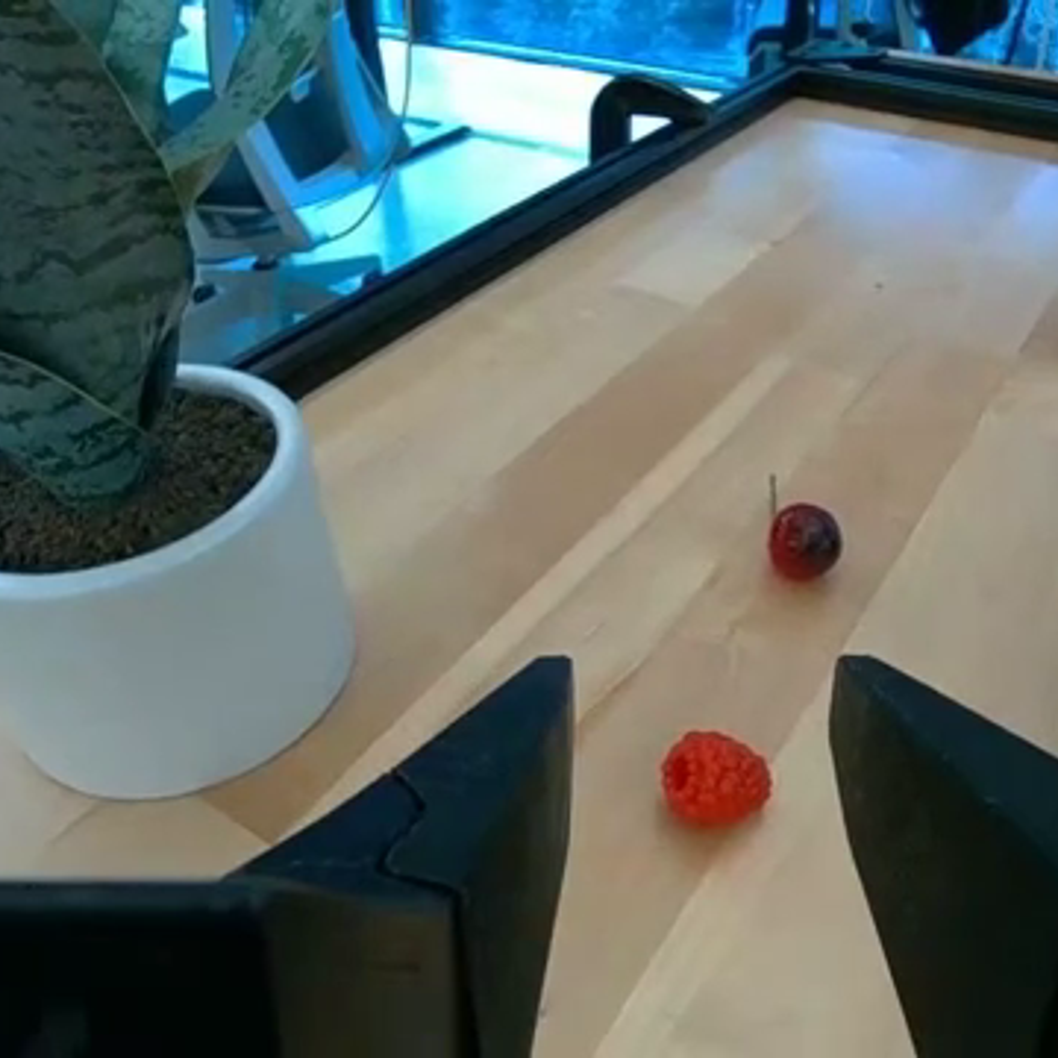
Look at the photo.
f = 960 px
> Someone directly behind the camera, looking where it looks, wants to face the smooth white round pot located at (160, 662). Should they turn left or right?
left
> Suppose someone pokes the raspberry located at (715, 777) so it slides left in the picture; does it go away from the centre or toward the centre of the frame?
toward the centre
